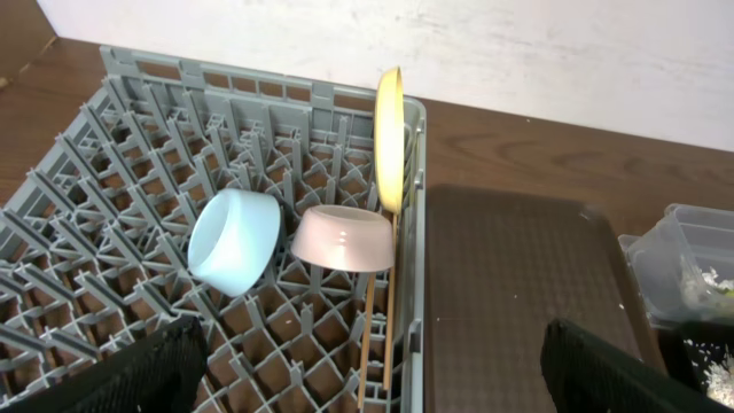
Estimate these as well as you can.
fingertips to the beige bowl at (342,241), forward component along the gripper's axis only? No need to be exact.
25 cm.
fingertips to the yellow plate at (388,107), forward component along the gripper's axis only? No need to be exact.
33 cm.
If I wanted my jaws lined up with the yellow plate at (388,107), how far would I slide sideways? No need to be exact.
2 cm right.
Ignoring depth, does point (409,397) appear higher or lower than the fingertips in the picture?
Lower.
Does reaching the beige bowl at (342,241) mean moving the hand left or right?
Left.
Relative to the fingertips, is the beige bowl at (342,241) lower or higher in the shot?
Higher.
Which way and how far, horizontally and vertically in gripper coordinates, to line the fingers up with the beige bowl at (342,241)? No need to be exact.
3 cm left; 12 cm down.
